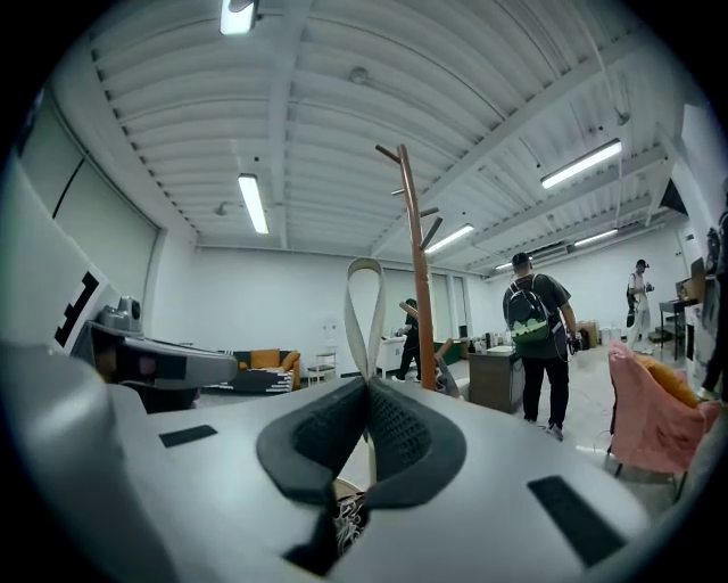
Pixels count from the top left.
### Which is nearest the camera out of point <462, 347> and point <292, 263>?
point <292, 263>

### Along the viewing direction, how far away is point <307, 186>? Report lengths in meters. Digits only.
2.37

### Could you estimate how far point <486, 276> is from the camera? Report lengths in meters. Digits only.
5.50

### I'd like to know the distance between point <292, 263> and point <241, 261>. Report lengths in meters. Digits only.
1.28

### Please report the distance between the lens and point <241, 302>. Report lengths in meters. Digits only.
3.48

